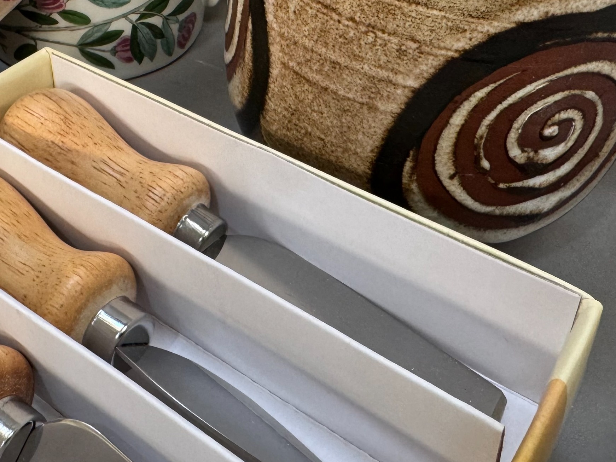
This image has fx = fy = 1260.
Prompt: Estimate the distance between the camera and the cheese knife @ (207, 233). A rough figure will do.
Response: 27 centimeters.

Prompt: How far back from the lens is the stainless steel knife blade @ (357, 317)? A rough figure will do.
Response: 25 centimeters.

Prompt: How far does pixel (469, 100) lie from the point of view of this shot? A rough figure will do.
Response: 25 centimeters.

Prompt: 60 centimeters: is pixel (46, 252) farther than that from the camera?
Response: Nope.

Prompt: Report the depth difference of pixel (103, 144) with respect to pixel (498, 303). A rough figure will do.
Response: 4 centimeters.

Prompt: Measure how far the cheese knife @ (207, 233) and pixel (46, 252) are from each other. A rough figure will do.
Response: 3 centimeters.

Prompt: Between the stainless steel knife blade @ (357, 317) and pixel (469, 100), how far is it? A rough figure will do.
Response: 5 centimeters.

